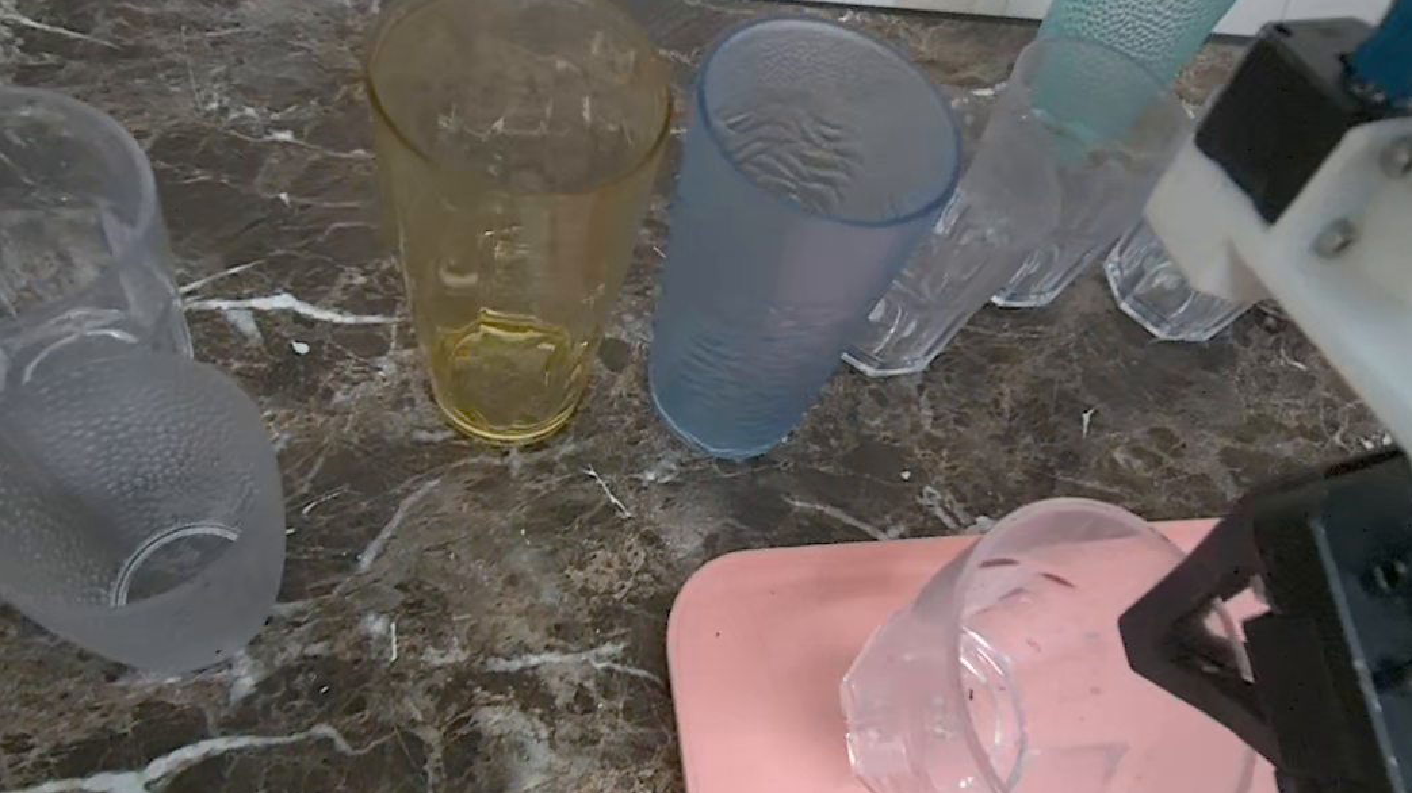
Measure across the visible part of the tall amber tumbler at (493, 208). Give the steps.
True size ≈ 7.5 cm
Edges: (394, 228), (657, 176)
Apparent size = √((657 − 394)² + (228 − 176)²) = 268 px
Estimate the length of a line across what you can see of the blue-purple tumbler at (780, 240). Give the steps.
True size ≈ 7.4 cm
Edges: (670, 218), (905, 265)
Apparent size = √((905 − 670)² + (265 − 218)²) = 240 px
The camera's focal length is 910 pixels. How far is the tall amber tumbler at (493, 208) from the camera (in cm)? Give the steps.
Distance = focal length × true size / apparent size = 910 × 7.5 / 268 = 25.5 cm
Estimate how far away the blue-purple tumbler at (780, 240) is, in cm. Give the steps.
Distance = focal length × true size / apparent size = 910 × 7.4 / 240 = 28.1 cm
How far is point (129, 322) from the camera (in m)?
0.272
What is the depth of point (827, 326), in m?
0.294
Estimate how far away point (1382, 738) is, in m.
0.147
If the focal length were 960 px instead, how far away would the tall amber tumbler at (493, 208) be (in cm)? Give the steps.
Distance = focal length × true size / apparent size = 960 × 7.5 / 268 = 26.9 cm
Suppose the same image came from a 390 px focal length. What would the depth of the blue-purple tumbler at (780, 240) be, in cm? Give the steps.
Distance = focal length × true size / apparent size = 390 × 7.4 / 240 = 12.0 cm
